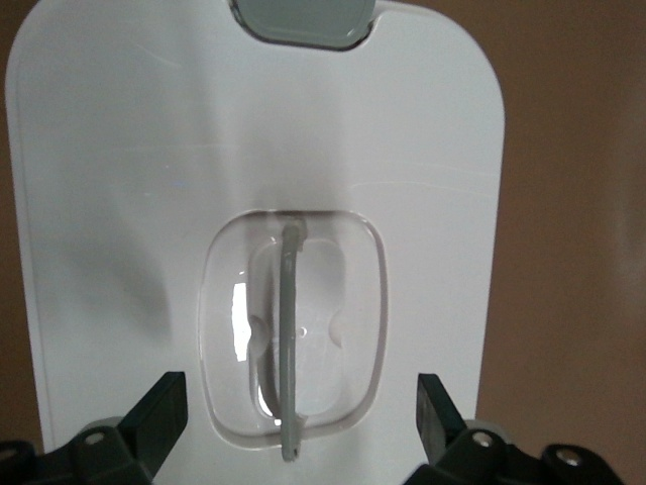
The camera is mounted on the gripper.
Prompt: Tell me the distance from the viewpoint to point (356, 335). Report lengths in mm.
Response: Looks like 213 mm.

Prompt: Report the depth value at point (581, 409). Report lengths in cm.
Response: 47.0 cm or so.

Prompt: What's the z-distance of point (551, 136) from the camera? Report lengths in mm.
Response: Estimated at 390 mm.

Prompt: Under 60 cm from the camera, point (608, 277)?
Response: yes

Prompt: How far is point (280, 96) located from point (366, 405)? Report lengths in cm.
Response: My estimate is 17.1 cm.

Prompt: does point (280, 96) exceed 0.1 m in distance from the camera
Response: yes

